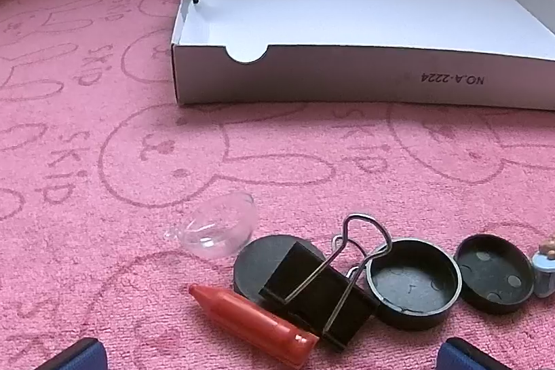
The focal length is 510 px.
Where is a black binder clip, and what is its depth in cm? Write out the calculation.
Pixel: (309, 292)
Endpoints: (294, 243), (378, 303)
Size in the image = sqrt((378 - 294)^2 + (303 - 243)^2) = 103 px
Real size ≈ 3.3 cm
Depth = focal length * real size / size in the image = 510 * 3.3 / 103 = 16.3 cm
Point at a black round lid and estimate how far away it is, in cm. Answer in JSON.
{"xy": [498, 273], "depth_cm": 18.0}
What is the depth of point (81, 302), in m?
0.170
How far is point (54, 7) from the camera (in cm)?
39.4
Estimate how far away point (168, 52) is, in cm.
31.0
